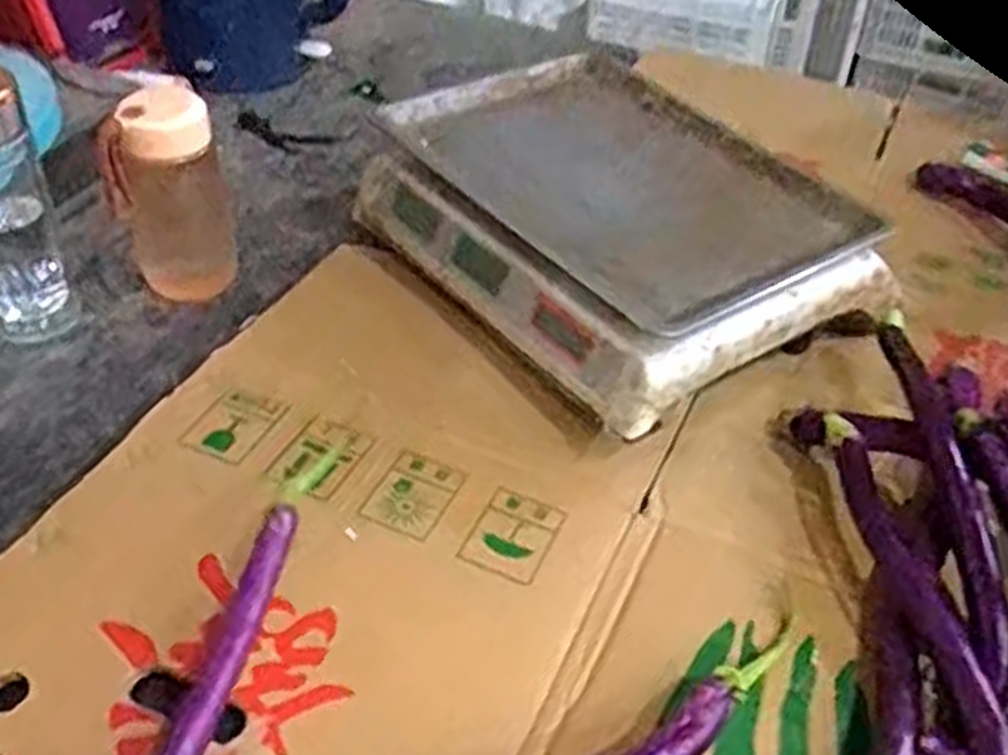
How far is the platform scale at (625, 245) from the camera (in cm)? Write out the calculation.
Edges: (377, 111), (896, 300)
Physical size ≈ 41.4 cm
Size in the image = sqrt((896 - 377)^2 + (300 - 111)^2) = 552 px
Focal length ≈ 1030 px
Depth = focal length * physical size / size in the image = 1030 * 41.4 / 552 = 77.2 cm
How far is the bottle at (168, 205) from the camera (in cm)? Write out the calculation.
Edges: (143, 87), (199, 302)
Physical size ≈ 17.0 cm
Size in the image = sqrt((199 - 143)^2 + (302 - 87)^2) = 222 px
Depth = focal length * physical size / size in the image = 1030 * 17.0 / 222 = 78.9 cm
